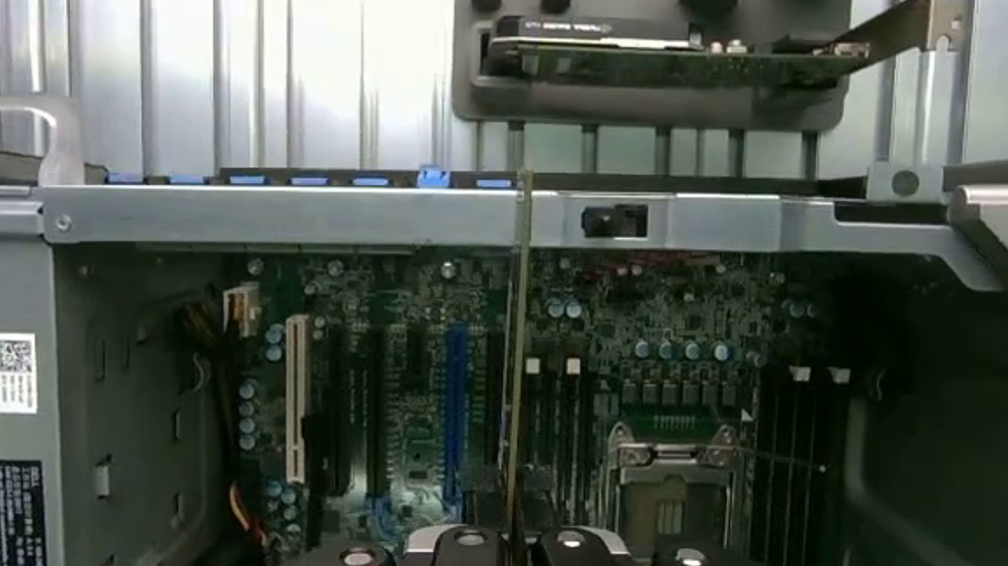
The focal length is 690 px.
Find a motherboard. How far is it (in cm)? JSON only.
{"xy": [381, 360], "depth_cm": 36.3}
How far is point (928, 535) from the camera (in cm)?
30.5
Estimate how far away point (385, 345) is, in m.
0.361
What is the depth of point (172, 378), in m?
0.302
